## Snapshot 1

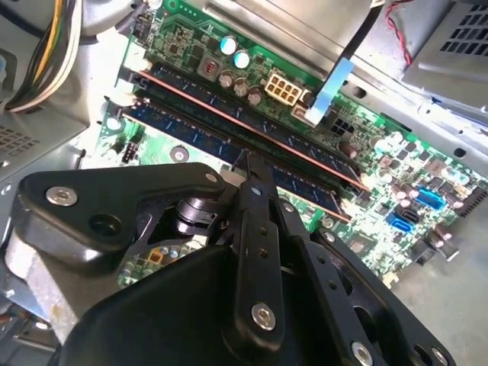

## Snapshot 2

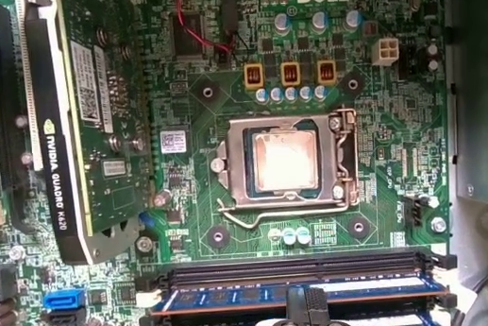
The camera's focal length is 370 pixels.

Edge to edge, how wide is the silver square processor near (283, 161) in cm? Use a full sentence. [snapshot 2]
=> The width across the silver square processor near (283, 161) works out to 3.2 cm.
